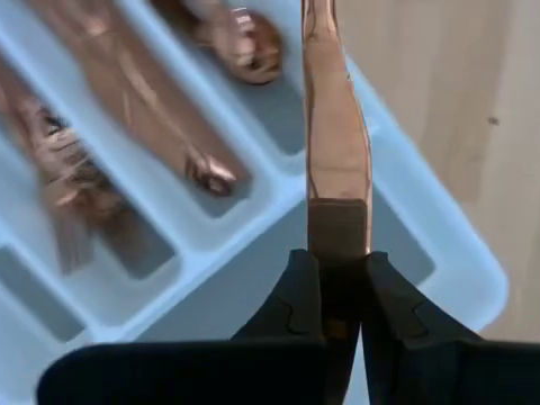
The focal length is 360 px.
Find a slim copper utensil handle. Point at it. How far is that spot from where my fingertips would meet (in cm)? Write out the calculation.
Where the fingertips would meet: at (337, 266), depth ≈ 10.9 cm
Slim copper utensil handle: at (141, 97), depth ≈ 20.5 cm
Forward = object depth - fingertip depth = 20.5 - 10.9 = 9.6 cm
Right of the fingertips ≈ -10.2 cm
Down from the fingertips ≈ -7.9 cm
Distance = √(forward² + right² + down²) = √(9.6² + (-10.2)² + (-7.9)²) = 16.1 cm
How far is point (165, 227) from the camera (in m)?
0.186
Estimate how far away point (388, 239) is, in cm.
23.7
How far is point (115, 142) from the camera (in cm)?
19.7
